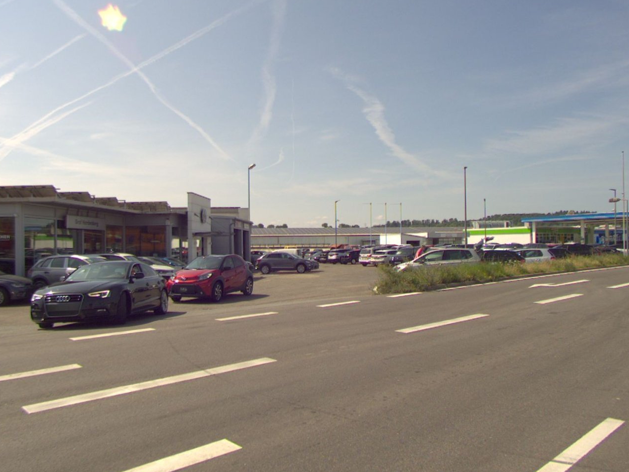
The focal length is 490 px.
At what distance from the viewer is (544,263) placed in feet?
78.8

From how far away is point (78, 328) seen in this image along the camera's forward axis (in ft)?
28.9

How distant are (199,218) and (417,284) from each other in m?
17.4

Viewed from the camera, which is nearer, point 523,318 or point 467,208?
point 523,318

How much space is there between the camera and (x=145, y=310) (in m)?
11.3

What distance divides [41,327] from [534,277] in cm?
1785

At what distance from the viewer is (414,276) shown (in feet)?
51.9

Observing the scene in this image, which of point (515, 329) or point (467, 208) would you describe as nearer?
point (515, 329)

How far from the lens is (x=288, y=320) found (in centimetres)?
962

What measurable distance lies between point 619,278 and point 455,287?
8.39 m

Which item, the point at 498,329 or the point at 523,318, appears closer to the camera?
the point at 498,329

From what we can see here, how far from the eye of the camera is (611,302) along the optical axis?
41.9 feet

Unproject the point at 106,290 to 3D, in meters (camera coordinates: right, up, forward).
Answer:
(-4.03, -1.02, 9.20)

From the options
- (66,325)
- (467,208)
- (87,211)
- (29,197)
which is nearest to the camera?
(66,325)

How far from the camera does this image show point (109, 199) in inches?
1018

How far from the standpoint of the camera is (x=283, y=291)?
18998mm

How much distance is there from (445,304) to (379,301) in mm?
1559

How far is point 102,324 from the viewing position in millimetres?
9371

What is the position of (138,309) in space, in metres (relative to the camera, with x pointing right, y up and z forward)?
(-4.02, -1.60, 10.86)

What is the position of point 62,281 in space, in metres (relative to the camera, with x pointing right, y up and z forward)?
(-5.23, -0.91, 9.72)

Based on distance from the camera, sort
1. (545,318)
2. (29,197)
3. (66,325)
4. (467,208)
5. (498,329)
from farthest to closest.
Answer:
(467,208) → (29,197) → (545,318) → (66,325) → (498,329)

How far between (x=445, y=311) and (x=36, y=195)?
1821 cm

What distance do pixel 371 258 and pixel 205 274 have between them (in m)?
30.4
